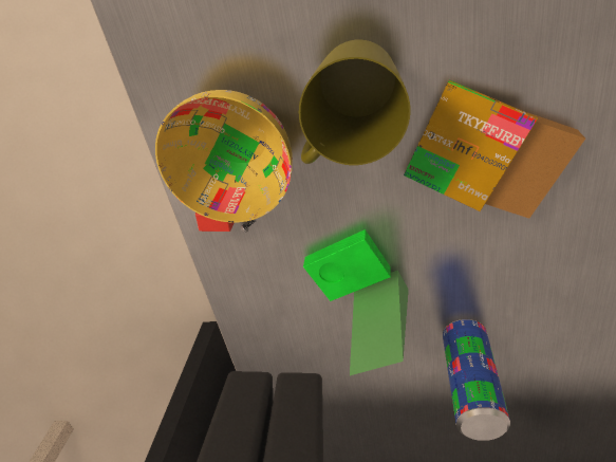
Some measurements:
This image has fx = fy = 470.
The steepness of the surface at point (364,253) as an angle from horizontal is 0 degrees.
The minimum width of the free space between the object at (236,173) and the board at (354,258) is 4.0 in.
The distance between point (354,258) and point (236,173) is 6.2 in.
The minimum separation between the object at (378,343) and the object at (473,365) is 2.9 in.
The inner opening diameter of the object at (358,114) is 3.2 in.
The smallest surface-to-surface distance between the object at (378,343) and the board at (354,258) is 0.2 in.
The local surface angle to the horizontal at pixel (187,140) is 51 degrees.
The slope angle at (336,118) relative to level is 84 degrees.
